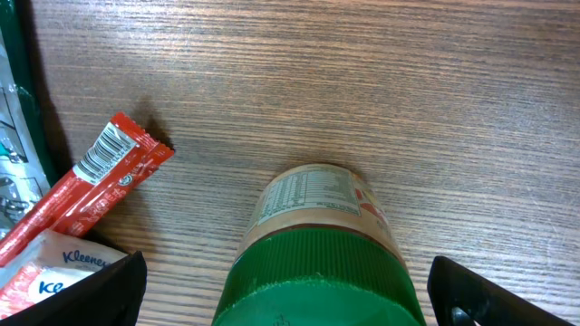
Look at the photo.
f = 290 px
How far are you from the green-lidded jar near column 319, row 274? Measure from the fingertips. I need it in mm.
21 millimetres
